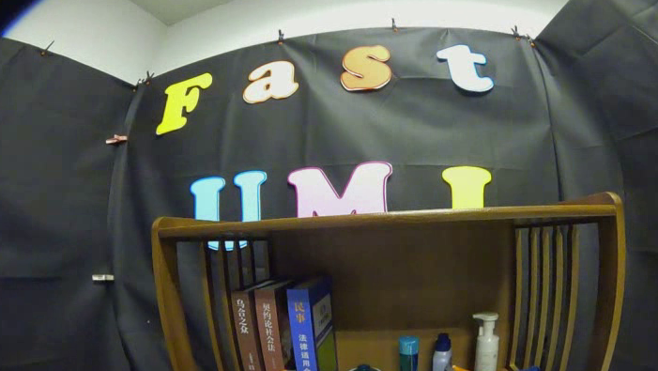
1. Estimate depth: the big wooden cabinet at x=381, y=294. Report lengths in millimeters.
~577 mm
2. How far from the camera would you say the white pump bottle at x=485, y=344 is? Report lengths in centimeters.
~41.9 cm
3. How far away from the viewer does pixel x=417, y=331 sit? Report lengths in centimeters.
~53.8 cm
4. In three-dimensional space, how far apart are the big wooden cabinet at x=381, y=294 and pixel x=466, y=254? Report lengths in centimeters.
~19.8 cm
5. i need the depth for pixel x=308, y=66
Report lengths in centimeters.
~109.6 cm
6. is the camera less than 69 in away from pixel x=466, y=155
Yes
